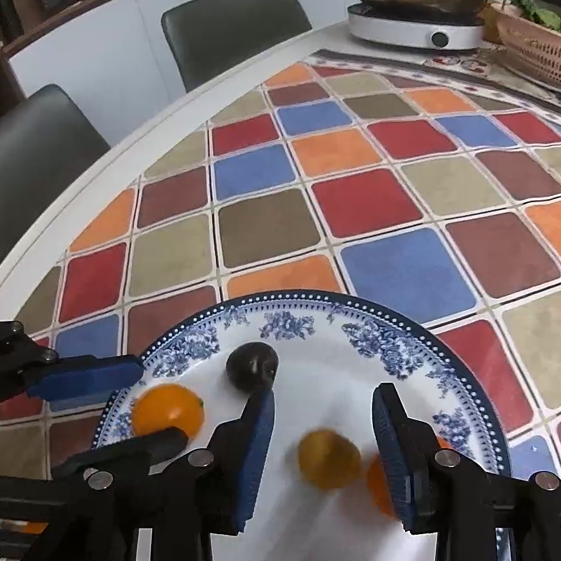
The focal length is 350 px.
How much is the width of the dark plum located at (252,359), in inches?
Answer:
1.0
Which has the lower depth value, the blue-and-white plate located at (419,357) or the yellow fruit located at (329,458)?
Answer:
yellow fruit
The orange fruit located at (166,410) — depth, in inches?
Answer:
5.7
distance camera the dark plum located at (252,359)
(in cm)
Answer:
16.2
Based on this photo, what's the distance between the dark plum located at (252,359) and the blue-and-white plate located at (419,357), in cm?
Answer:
8.2
